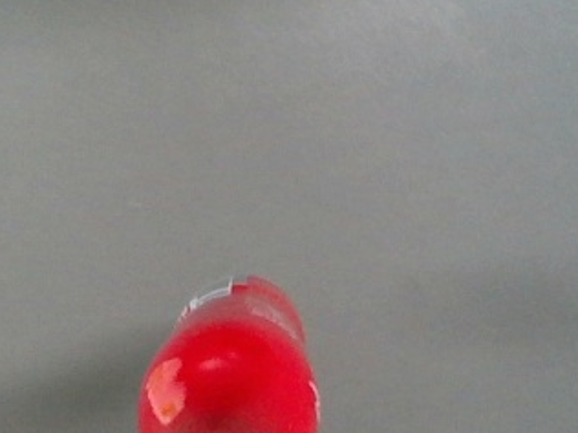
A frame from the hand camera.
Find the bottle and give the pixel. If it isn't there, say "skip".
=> (227, 390)
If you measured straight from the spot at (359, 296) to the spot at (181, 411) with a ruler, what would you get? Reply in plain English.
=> The spot at (181, 411) lies at a distance from the spot at (359, 296) of about 35.3 cm.
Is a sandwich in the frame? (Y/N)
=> N.
